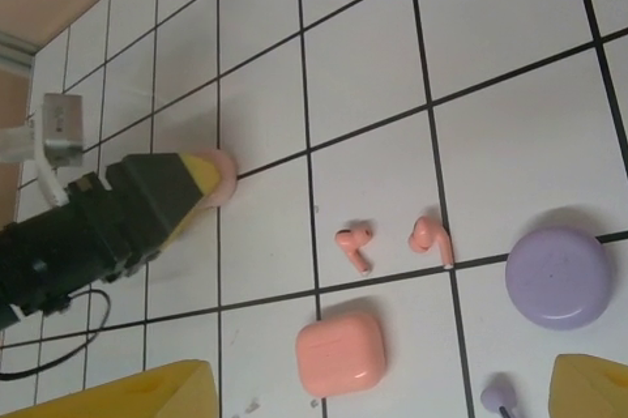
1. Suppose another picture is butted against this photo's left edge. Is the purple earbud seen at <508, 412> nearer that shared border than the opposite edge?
no
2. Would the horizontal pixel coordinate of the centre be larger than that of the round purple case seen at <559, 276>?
no
